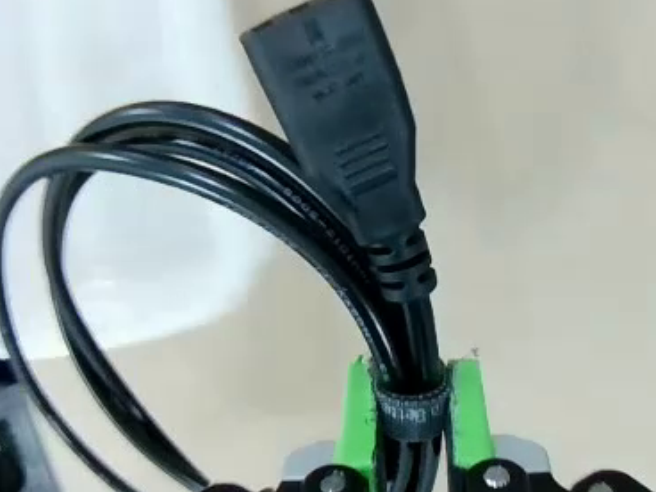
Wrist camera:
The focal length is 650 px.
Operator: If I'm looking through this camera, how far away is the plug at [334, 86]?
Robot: 0.103 m
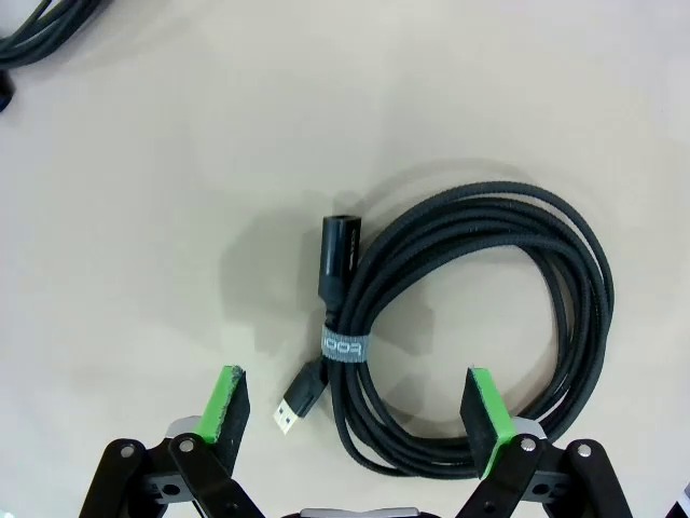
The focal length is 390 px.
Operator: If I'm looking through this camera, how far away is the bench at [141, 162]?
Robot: 0.142 m
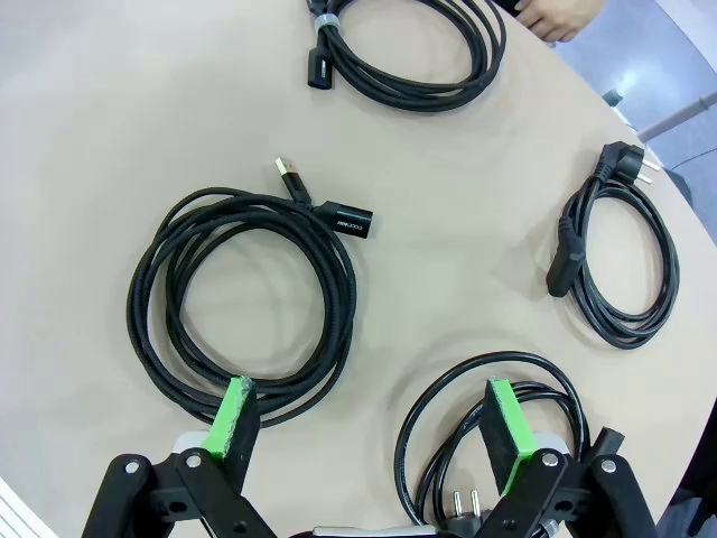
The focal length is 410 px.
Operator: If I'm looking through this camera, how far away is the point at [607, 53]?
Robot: 1.523 m
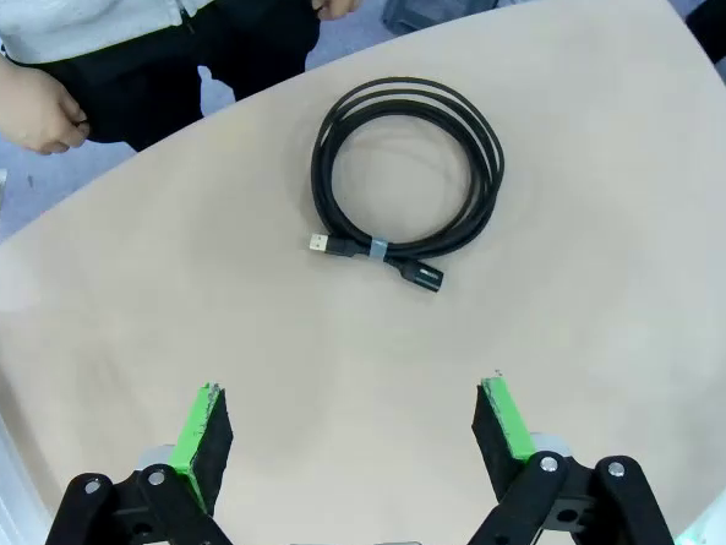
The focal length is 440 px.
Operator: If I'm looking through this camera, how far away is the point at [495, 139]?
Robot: 0.333 m
